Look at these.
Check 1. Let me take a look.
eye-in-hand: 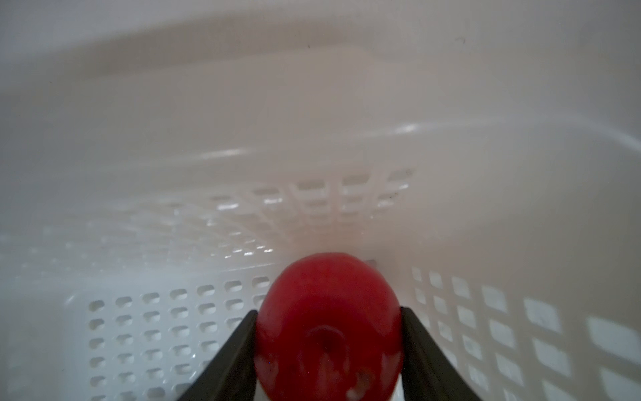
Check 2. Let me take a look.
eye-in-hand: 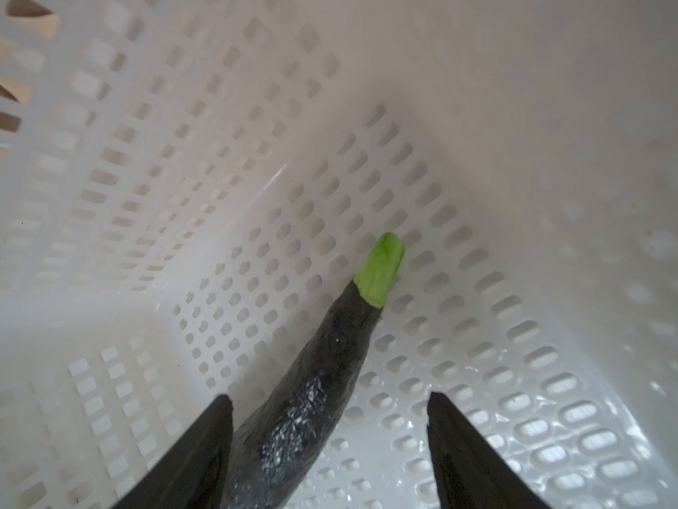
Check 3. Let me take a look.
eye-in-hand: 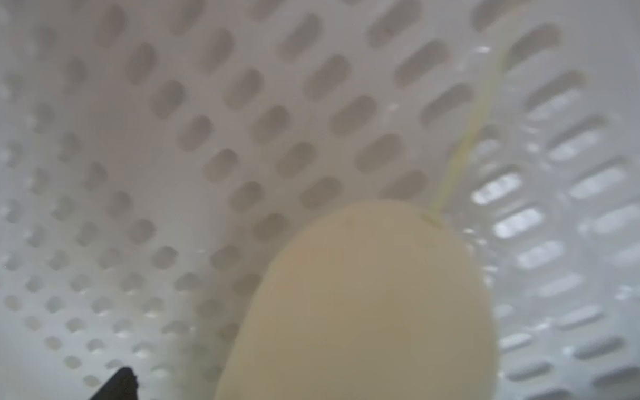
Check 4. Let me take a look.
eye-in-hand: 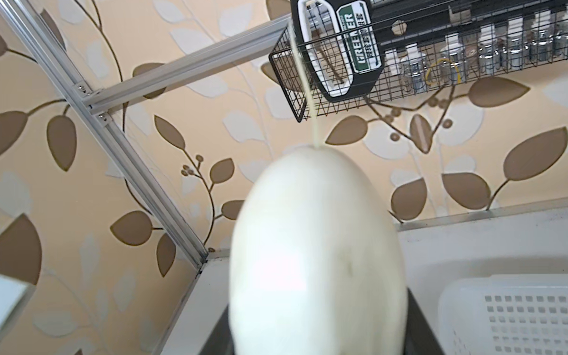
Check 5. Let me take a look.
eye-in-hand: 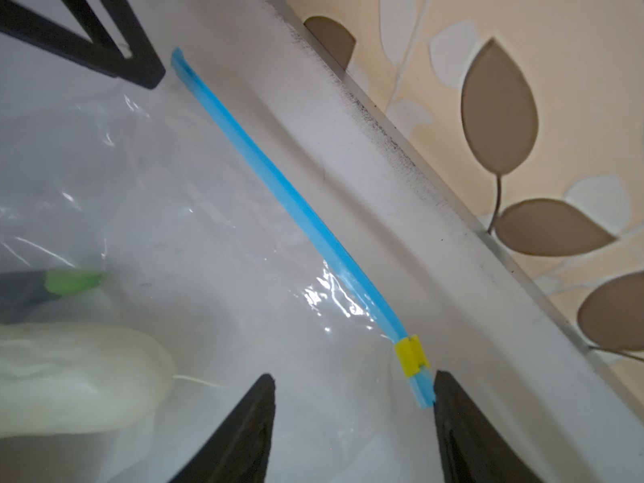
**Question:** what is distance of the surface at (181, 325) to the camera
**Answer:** Roughly 8.0 in from the viewpoint.

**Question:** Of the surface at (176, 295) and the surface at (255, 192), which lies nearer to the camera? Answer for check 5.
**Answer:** Going with the surface at (176, 295).

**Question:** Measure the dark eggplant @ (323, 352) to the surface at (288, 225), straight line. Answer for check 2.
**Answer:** roughly 2.4 in

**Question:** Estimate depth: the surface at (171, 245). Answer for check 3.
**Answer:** Approximately 3.8 in.

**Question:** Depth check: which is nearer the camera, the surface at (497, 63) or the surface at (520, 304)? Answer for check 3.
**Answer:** The surface at (497, 63), it seems.

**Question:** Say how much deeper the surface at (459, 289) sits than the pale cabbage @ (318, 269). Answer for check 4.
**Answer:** Just about 12.4 in.

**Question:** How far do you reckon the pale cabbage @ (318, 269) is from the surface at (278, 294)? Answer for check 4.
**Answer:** About 0.4 in apart.

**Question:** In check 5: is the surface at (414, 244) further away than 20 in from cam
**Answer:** no

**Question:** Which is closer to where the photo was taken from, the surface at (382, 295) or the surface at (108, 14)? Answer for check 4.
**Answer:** It's the surface at (382, 295).

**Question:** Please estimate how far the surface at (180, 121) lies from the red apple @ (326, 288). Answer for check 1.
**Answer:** It's about 5.4 in.

